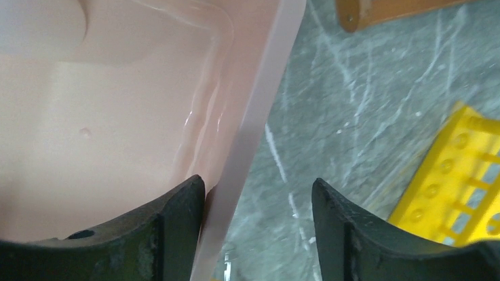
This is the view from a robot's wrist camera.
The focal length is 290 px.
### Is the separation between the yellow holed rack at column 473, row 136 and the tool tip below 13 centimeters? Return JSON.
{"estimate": false}

